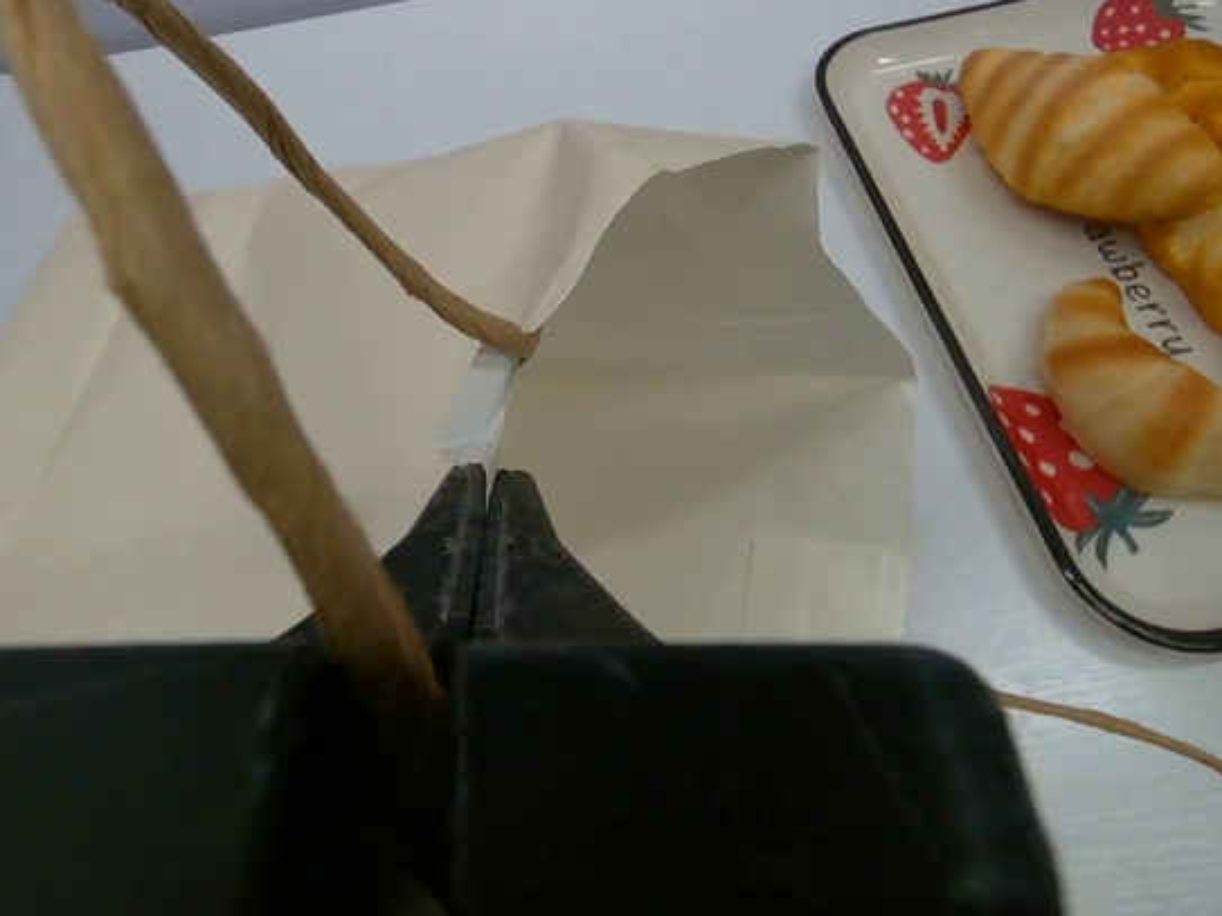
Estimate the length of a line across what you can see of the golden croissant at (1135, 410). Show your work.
Actual size: about 4.8 cm
Edges: (1094, 457), (1178, 363)
Apparent size = sqrt((1178 - 1094)^2 + (457 - 363)^2) = 126 px
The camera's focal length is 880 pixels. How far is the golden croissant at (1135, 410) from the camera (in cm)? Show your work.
Depth = focal length * actual size / apparent size = 880 * 4.8 / 126 = 33.5 cm
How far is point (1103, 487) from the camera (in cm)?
36.9
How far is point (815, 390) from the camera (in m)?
0.28
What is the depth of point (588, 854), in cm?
3.0
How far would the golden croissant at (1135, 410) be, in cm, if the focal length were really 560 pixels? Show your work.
Depth = focal length * actual size / apparent size = 560 * 4.8 / 126 = 21.3 cm
